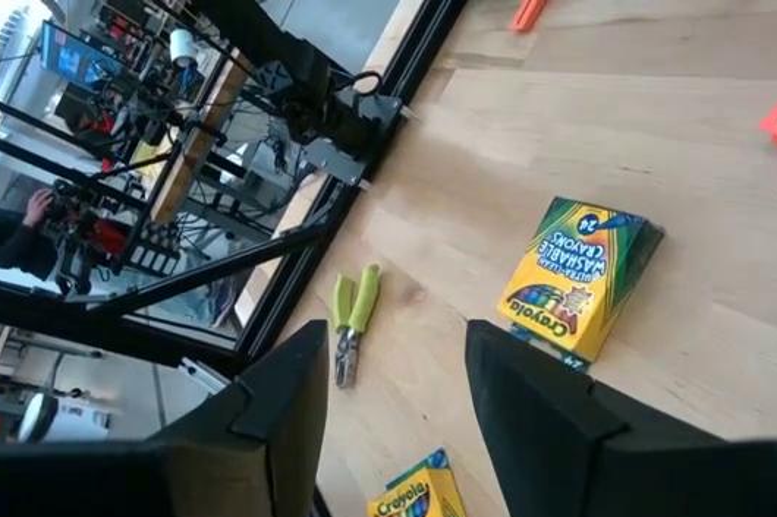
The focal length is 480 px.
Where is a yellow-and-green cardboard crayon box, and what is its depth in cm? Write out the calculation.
Position in the image: (584, 262)
Endpoints: (542, 338), (612, 209)
Size in pixels = √((612 − 542)² + (338 − 209)²) = 147 px
True size ≈ 9.9 cm
Depth = focal length × true size / size in pixels = 480 × 9.9 / 147 = 32.3 cm
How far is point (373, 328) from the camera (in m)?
0.514
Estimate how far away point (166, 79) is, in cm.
203.3
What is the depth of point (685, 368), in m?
0.274
